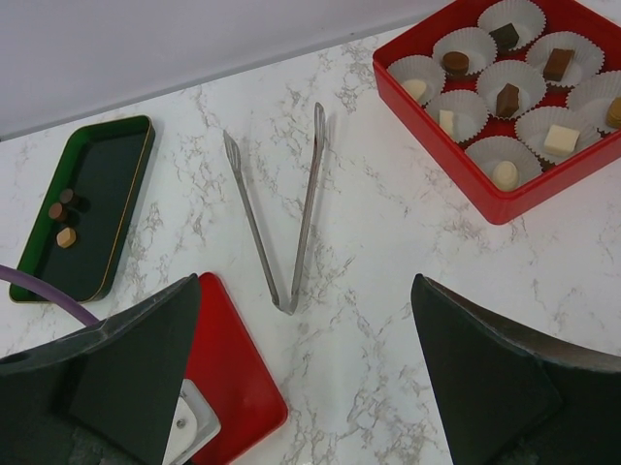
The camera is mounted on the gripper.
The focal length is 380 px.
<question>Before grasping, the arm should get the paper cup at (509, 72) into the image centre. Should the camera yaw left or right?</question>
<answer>right</answer>
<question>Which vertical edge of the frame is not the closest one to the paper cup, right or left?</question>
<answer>left</answer>
